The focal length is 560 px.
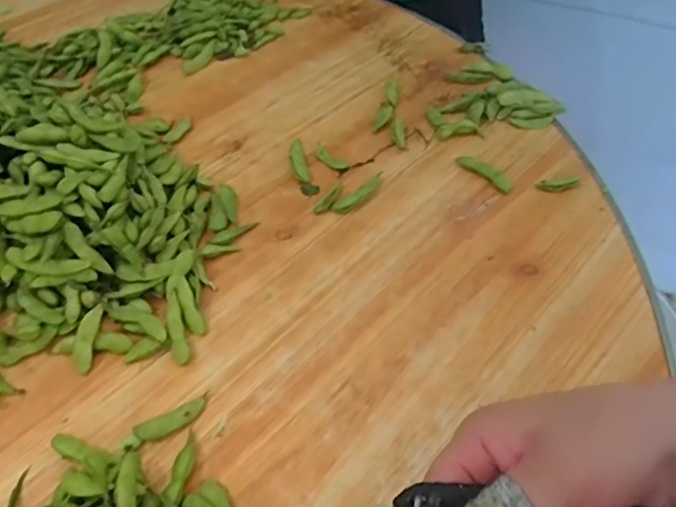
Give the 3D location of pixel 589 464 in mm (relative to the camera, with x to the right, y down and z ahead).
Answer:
(97, 81, 216)

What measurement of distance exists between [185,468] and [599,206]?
13.75 inches

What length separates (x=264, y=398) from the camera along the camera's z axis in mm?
337

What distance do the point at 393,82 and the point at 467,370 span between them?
327 mm

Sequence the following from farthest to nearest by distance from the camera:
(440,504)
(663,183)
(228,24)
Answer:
(663,183) > (228,24) > (440,504)

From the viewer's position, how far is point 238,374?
34.8cm

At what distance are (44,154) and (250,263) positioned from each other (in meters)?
0.160

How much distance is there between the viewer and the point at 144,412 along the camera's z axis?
0.333 meters

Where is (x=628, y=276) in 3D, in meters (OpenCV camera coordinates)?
(0.202, 0.016, 0.391)

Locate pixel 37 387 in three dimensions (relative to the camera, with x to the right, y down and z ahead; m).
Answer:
(-0.186, 0.083, 0.347)

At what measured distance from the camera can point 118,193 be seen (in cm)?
39.4

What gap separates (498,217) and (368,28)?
1.131ft

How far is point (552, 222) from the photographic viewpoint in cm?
42.4

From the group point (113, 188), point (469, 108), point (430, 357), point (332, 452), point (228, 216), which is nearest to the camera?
point (332, 452)

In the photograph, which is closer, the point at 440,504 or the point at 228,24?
the point at 440,504

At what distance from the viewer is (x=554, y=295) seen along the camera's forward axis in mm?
377

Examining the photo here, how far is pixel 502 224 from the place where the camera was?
1.383 ft

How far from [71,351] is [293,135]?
0.874ft

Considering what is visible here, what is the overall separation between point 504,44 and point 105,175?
1122mm

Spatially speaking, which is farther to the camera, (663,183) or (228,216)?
(663,183)

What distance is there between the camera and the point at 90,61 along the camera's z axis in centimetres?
60.2

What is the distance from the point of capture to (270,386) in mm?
343

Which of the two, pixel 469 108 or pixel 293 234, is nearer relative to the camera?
pixel 293 234
